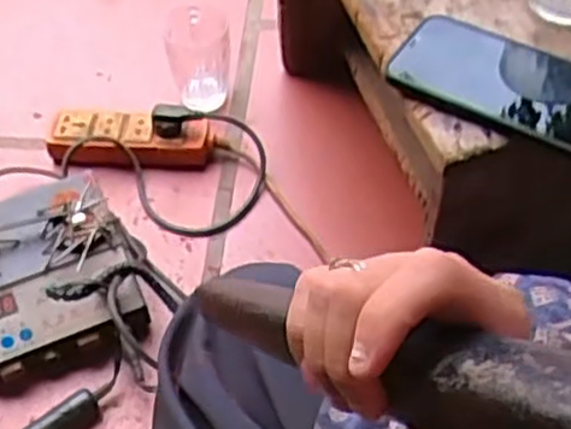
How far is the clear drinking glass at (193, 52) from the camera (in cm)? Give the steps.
Edge pixels: (198, 5), (198, 111)
Physical span ≈ 12.7 cm
Span in the image = 111 - 5 = 106 px
Focal length ≈ 850 px
Depth = focal length * physical span / span in the image = 850 * 12.7 / 106 = 101.8 cm
